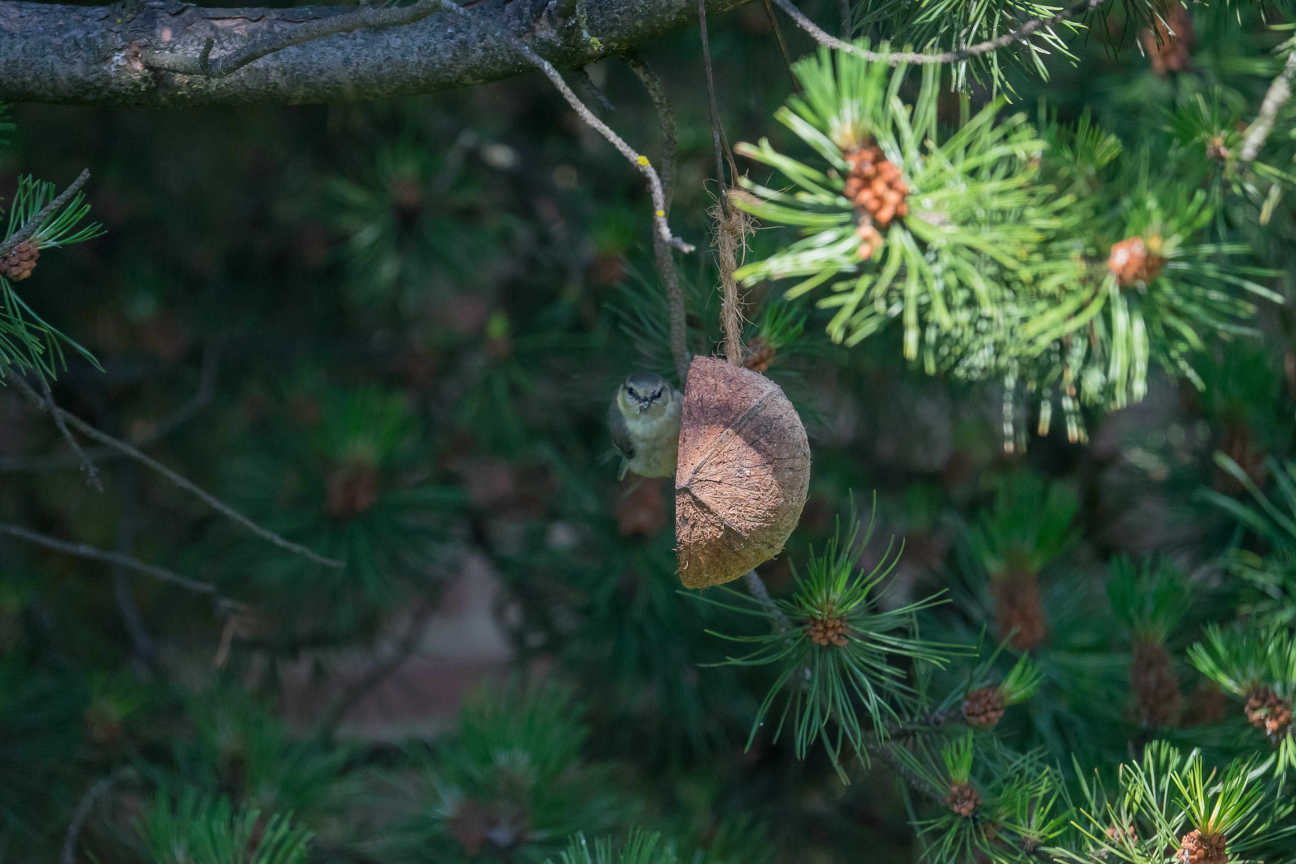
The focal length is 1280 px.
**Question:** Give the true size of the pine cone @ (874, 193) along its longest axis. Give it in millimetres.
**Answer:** Roughly 47 mm at its longest.

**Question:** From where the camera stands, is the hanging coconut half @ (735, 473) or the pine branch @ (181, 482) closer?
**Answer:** Pretty sure it's the hanging coconut half.

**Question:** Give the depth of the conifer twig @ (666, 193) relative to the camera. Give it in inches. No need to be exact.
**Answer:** The conifer twig @ (666, 193) sits about 27 in away.

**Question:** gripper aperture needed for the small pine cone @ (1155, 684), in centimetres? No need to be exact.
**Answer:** 3 cm, roughly.

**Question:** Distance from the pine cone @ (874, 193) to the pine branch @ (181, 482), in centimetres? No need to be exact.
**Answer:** They're about 47 cm apart.

